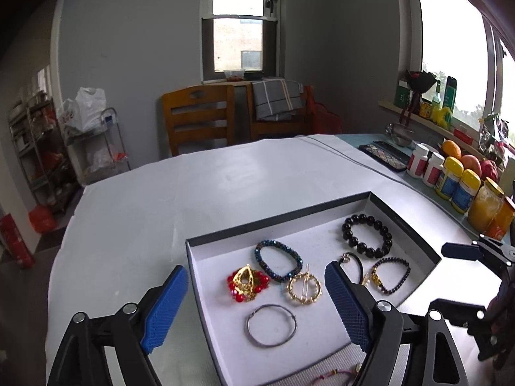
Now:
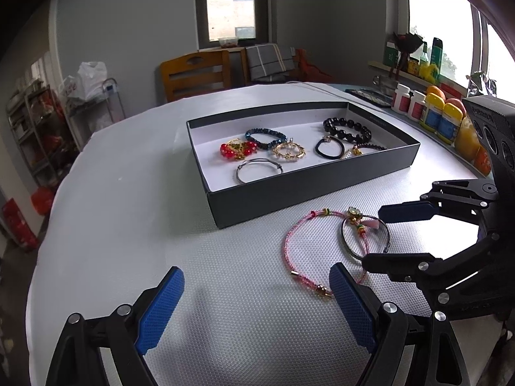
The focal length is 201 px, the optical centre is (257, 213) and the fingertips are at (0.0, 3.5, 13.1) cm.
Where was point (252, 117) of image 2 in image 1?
[263, 229]
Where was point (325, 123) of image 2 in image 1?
[344, 228]
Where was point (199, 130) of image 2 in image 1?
[200, 247]
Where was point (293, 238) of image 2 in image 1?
out of view
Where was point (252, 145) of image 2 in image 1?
[263, 279]
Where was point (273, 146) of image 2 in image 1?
[286, 280]
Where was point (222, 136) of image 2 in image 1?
[228, 251]
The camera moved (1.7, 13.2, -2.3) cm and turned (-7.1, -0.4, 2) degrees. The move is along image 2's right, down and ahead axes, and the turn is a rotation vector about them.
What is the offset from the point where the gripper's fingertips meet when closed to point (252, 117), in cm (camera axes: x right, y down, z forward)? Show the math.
Same point in image 1: (263, 229)
Lens distortion: too large to triangulate
Depth by eye ≈ 27.5 cm
Right of the camera ≈ -0.8 cm
Down from the camera ≈ -14.3 cm
From the fingertips = (right, down, depth) - fingertips = (-0.8, -14.3, 27.5) - (0.0, 3.5, 13.1) = (-0.8, -17.8, 14.4) cm
Would closing now pinch that exact spot? no
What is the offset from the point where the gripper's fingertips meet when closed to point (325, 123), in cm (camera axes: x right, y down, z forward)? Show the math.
Same point in image 1: (344, 228)
Lens distortion: too large to triangulate
Depth by eye ≈ 29.2 cm
Right of the camera ≈ 11.0 cm
Down from the camera ≈ -14.7 cm
From the fingertips = (right, down, depth) - fingertips = (11.0, -14.7, 29.2) - (0.0, 3.5, 13.1) = (11.0, -18.2, 16.1) cm
Would closing now pinch that exact spot? no
